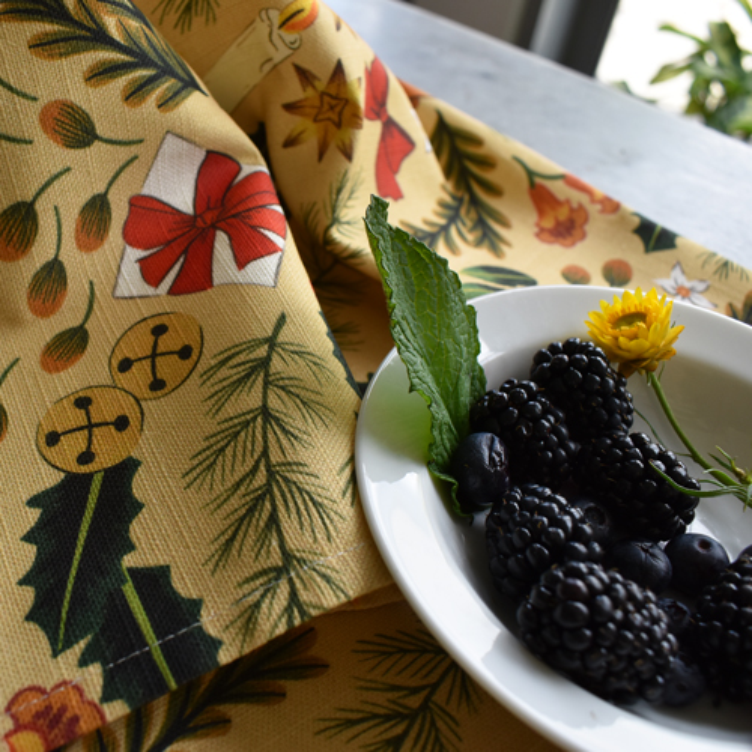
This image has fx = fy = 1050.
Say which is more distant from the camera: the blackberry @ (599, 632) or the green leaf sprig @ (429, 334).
green leaf sprig
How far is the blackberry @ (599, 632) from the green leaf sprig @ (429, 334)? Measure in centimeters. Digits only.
6.6
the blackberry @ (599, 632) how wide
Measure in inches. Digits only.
0.7
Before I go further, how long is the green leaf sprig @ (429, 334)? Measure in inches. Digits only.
2.5
